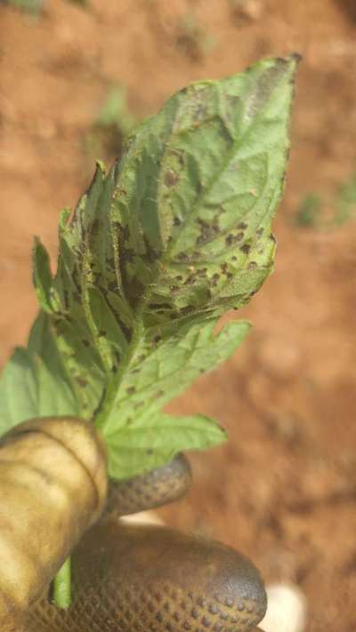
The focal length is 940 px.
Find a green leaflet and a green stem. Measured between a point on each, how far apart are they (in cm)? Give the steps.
Green leaflet: at (159, 442), depth ≈ 23.6 cm
Green stem: at (62, 586), depth ≈ 23.3 cm
Difference in the image plane ≈ 4.3 cm
Depth difference = 23.6 − 23.3 = 0.3 cm
Distance = √(difference in the image plane² + depth difference²) = √(4.3² + 0.3²) = 4.3 cm
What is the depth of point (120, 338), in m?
0.219
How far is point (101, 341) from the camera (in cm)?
22.1
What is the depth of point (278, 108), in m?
0.182
